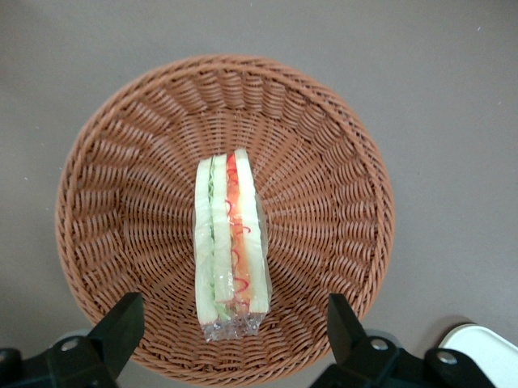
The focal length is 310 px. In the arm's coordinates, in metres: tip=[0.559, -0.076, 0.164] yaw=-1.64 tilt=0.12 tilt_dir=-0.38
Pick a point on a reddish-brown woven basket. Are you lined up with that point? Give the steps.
Reddish-brown woven basket: at (324, 162)
Spot straight below the gripper: (240, 271)
Error right in the picture ≈ 0.082 m
Error up in the picture ≈ 0.079 m
Picture right, in the arm's axes = (cos(yaw), sin(yaw)) = (cos(-1.64), sin(-1.64)) = (-0.069, -0.998)
Picture up, in the arm's axes = (-sin(yaw), cos(yaw)) = (0.998, -0.069)
Move = error right × picture right + error up × picture up = 0.082 × (-0.069, -0.998) + 0.079 × (0.998, -0.069) = (0.073, -0.087) m
New position = tip + move = (0.559, -0.076) + (0.073, -0.087) = (0.632, -0.163) m
Length of the move = √(0.073² + (-0.087)²) = 0.114 m
Lined up (within 0.02 m)? 0.114 ≥ 0.02, so no
